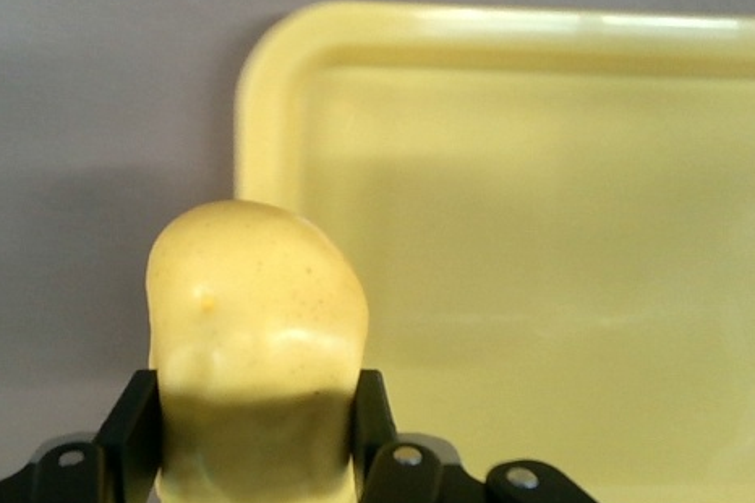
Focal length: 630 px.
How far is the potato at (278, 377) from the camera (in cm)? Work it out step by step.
Actual span ≈ 4.5 cm
Endpoints: (158, 383), (359, 374)
Span in pixels = √((359 - 158)² + (383 - 374)²) = 201 px
Distance = focal length · actual span / span in pixels = 630 · 4.5 / 201 = 14.1 cm
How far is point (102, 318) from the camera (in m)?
0.263
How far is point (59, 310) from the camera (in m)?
0.261
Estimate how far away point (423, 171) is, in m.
0.247
